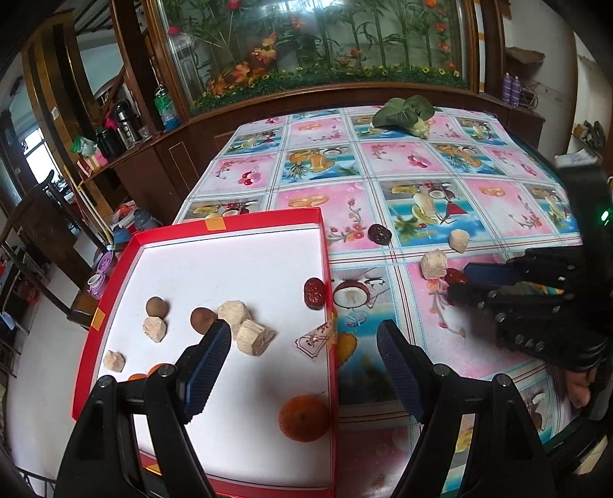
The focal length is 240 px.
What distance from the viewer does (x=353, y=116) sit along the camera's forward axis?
493 mm

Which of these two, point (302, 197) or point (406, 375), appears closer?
point (406, 375)

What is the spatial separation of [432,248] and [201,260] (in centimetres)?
25.8

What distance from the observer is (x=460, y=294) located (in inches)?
6.31

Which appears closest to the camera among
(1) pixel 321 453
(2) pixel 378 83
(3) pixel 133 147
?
(1) pixel 321 453

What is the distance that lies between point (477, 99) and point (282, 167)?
57.71 inches

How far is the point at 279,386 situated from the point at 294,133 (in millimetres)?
510

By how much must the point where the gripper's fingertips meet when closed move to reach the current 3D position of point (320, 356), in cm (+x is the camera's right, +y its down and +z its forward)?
(1.3, 4.0, 4.1)

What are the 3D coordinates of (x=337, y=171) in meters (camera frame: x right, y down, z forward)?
(0.053, -0.138, 0.351)

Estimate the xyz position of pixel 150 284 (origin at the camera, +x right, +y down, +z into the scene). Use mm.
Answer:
(-186, 31, 243)

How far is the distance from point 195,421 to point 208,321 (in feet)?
0.290

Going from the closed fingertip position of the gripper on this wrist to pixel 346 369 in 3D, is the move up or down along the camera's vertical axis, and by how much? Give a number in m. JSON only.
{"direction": "down", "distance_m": 0.051}

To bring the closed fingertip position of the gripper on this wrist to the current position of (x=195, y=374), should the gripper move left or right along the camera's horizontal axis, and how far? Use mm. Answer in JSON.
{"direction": "left", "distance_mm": 38}

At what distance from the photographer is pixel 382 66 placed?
3.102 ft

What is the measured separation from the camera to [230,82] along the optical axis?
3.330 feet

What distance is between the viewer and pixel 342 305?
0.673 ft

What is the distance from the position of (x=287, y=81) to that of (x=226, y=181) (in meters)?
1.082

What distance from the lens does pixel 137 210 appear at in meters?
1.303

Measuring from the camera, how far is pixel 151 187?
1.297 m

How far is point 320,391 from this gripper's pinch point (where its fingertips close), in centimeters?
6.8

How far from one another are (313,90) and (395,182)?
1.064 metres

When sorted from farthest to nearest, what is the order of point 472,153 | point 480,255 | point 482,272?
point 472,153 → point 480,255 → point 482,272

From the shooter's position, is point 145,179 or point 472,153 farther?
point 145,179

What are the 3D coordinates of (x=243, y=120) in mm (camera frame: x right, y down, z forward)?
(-347, -794, 1159)

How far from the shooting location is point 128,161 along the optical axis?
1112 mm

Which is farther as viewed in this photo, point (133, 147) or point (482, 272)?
point (133, 147)

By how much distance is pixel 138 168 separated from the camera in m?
1.168
